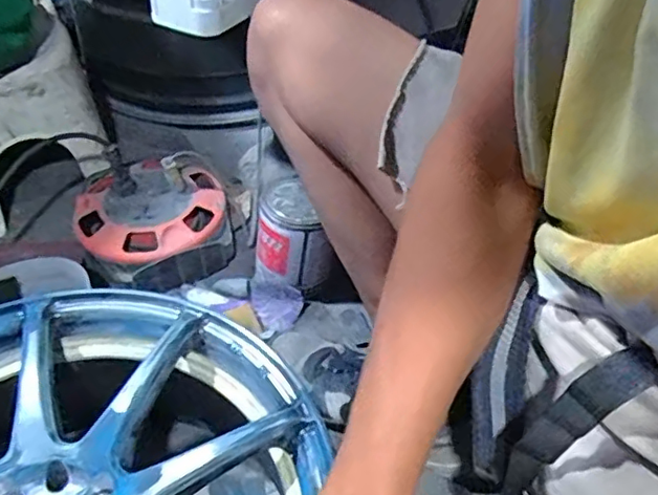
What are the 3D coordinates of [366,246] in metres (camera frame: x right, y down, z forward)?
(0.035, 0.000, 0.567)

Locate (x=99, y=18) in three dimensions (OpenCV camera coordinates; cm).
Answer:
(-35.0, -34.8, 91.9)

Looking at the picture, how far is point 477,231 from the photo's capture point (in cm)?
35.4

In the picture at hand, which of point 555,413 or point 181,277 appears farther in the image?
point 181,277

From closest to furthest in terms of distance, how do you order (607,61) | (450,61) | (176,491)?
(607,61)
(176,491)
(450,61)

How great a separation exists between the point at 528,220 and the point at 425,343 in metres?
0.098

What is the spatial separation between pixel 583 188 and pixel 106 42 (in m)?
0.864

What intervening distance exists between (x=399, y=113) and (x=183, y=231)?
0.396 m

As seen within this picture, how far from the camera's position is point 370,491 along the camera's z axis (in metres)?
0.337

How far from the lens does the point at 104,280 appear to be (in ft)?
2.546

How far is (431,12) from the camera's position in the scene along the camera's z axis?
144.7 cm

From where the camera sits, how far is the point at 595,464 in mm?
357

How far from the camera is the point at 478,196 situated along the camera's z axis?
0.354 m

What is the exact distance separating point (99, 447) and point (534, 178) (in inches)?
14.69

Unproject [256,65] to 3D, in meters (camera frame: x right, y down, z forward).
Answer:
(-0.066, -0.164, 0.545)

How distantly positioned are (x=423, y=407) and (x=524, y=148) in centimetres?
15.6

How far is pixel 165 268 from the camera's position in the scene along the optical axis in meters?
0.778

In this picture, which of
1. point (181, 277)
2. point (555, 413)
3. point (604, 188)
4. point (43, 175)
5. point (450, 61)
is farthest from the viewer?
point (43, 175)

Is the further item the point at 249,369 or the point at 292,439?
the point at 249,369

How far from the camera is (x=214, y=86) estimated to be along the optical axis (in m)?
1.046

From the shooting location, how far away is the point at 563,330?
0.356 metres

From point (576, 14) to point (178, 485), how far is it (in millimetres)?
391
